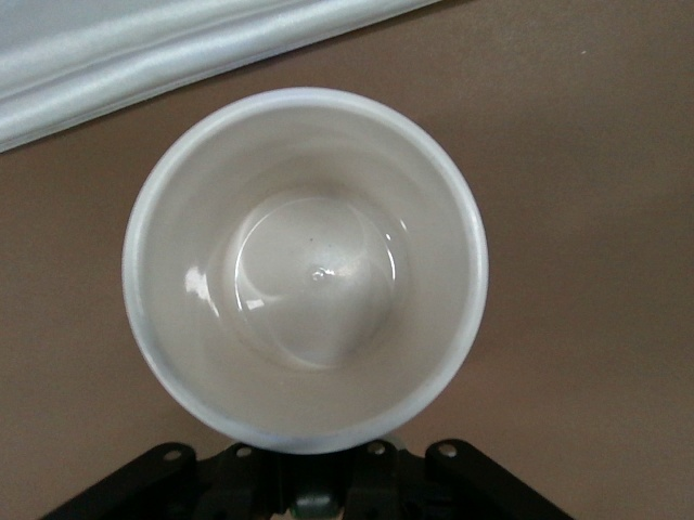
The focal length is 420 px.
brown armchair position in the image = Not in this picture.
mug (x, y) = <305, 267>
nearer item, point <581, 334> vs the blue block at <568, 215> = No blue block in this image.
